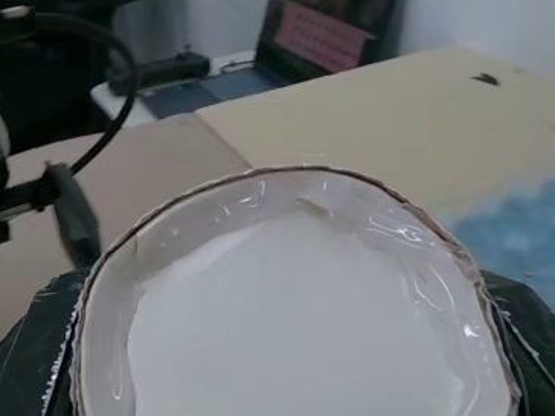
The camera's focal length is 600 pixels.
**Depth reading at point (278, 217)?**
Roughly 0.085 m.

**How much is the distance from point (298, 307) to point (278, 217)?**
Roughly 0.014 m.

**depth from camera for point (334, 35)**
Roughly 1.009 m.

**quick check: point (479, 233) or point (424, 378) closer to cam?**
Point (424, 378).

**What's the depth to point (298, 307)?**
Roughly 0.077 m.

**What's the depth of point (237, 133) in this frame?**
Roughly 0.672 m.

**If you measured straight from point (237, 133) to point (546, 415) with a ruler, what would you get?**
Roughly 0.621 m.

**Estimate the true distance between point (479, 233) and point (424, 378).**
Roughly 0.405 m.

